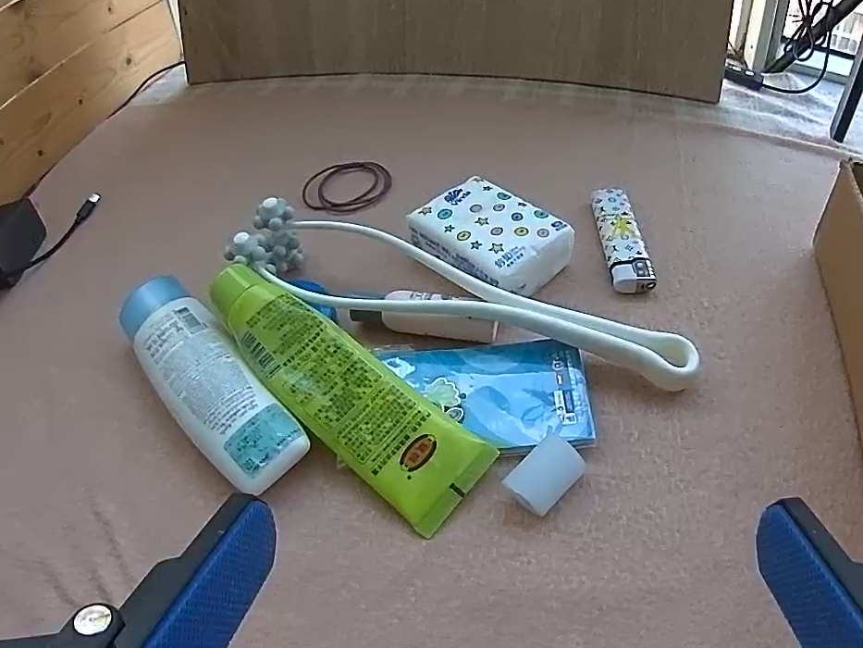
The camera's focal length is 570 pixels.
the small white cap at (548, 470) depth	21.7 centimetres
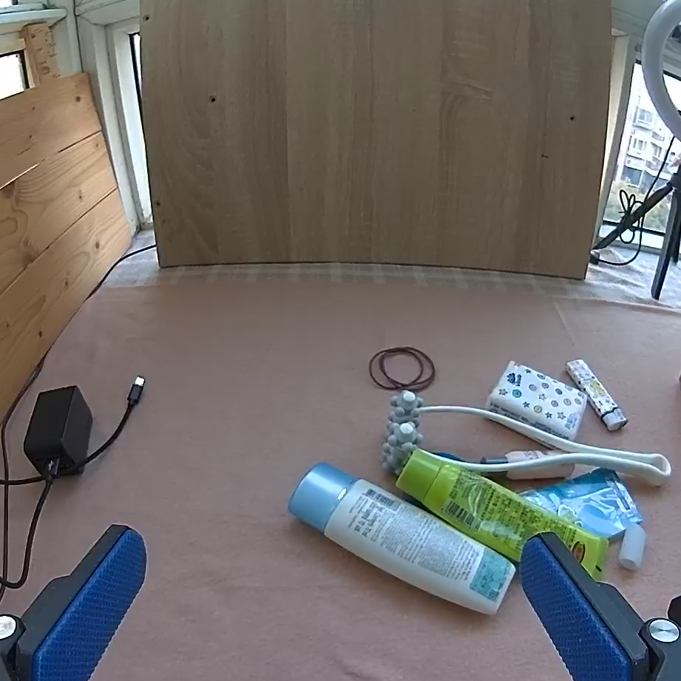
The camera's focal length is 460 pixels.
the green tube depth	26.8 centimetres
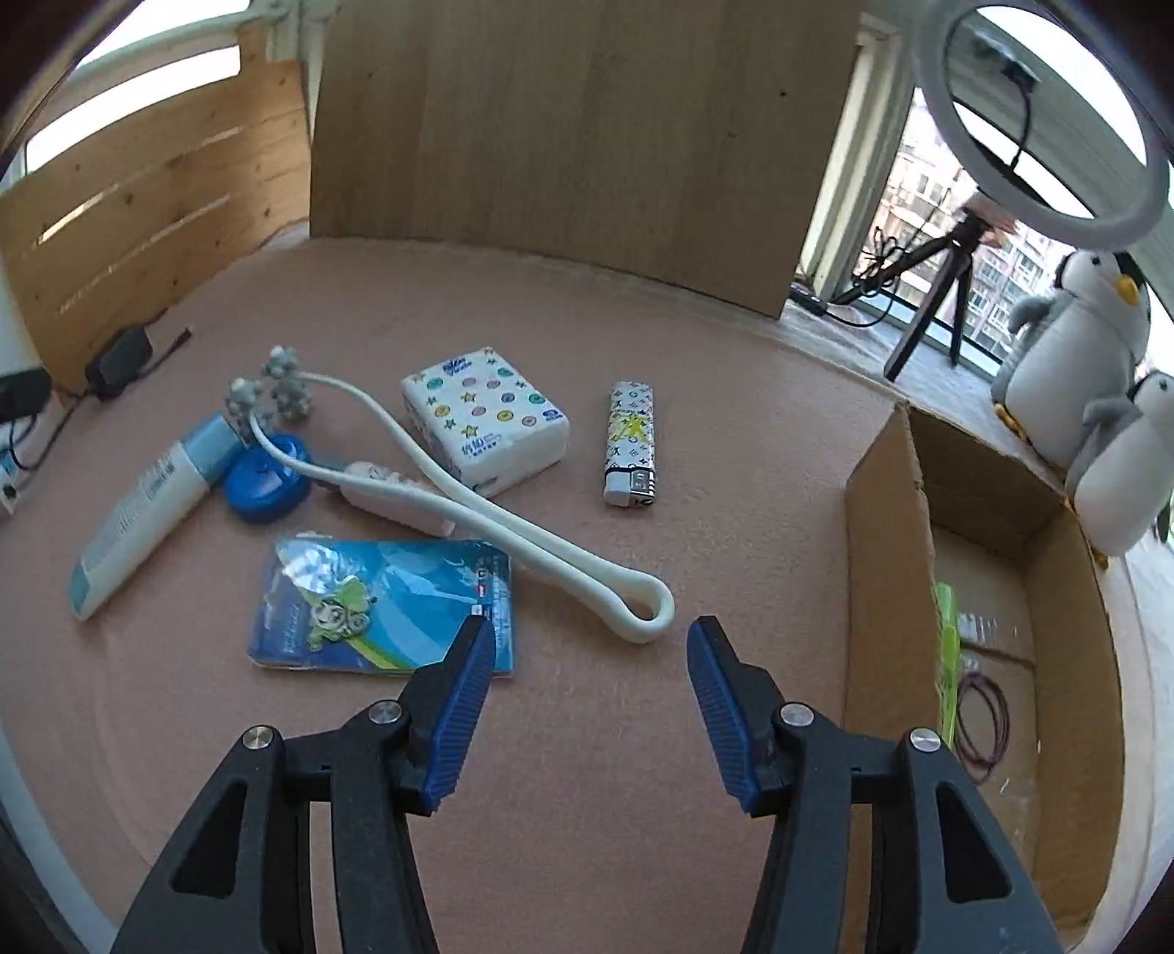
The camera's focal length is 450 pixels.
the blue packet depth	15.8 centimetres
